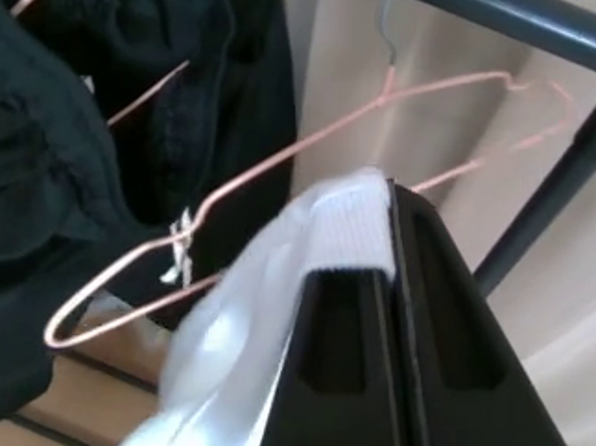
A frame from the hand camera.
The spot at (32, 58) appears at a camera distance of 356 mm.
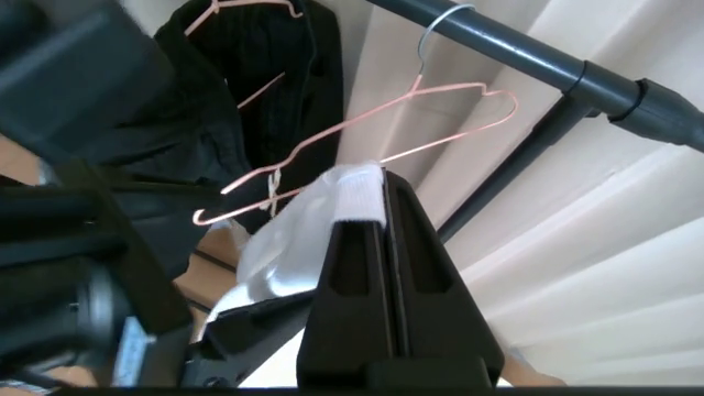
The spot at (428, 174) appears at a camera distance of 684 mm.
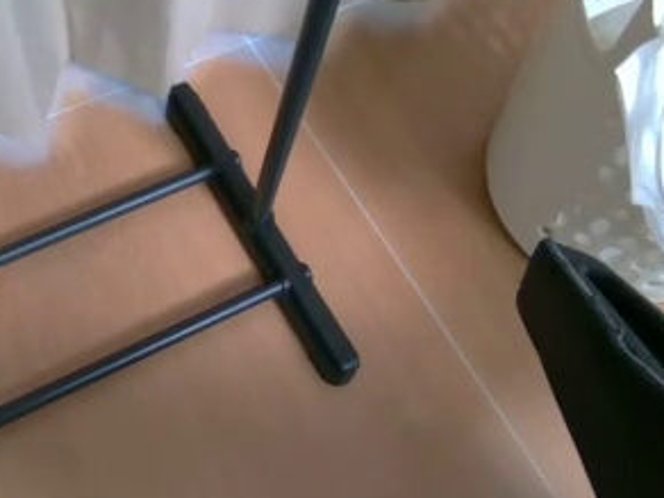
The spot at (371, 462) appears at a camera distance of 771 mm.
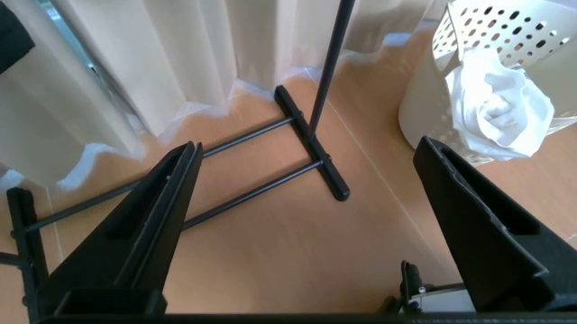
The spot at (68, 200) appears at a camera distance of 770 mm.
